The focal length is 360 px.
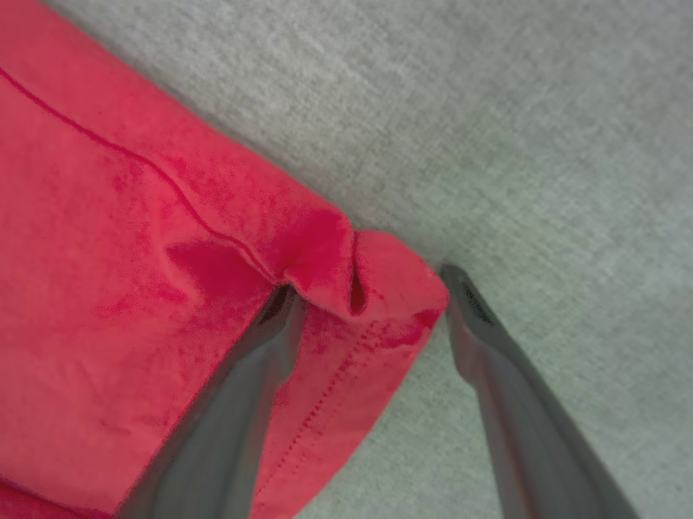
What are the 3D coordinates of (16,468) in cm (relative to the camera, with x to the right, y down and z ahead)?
(-11.2, 7.1, 12.0)

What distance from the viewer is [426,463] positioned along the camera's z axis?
11.5 centimetres

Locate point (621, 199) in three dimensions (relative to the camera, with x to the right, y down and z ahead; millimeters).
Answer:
(67, -15, 81)

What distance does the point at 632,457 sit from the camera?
0.111 metres

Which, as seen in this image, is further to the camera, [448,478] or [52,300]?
[448,478]

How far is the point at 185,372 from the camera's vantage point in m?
0.105

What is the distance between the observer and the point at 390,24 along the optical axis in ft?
0.235

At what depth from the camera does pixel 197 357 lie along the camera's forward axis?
4.04 inches

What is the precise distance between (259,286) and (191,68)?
0.052m

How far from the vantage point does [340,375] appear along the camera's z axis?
0.101 metres

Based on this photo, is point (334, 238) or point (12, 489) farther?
point (12, 489)

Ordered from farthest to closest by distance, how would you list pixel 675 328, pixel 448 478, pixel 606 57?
pixel 448 478
pixel 675 328
pixel 606 57

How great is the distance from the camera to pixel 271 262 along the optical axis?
89 mm

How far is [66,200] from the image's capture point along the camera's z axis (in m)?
0.087

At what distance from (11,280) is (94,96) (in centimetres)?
5.6

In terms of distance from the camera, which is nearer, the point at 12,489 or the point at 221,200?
the point at 221,200

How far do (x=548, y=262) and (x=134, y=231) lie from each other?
0.343ft

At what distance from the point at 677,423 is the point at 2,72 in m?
0.209

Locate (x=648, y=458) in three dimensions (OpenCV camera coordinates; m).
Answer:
(0.103, 0.068, 0.111)

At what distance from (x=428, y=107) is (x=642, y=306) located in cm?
8.0

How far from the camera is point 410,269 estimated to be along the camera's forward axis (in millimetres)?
83

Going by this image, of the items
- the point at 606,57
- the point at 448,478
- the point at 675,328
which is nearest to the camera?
the point at 606,57

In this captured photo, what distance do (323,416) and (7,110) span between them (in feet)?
0.360
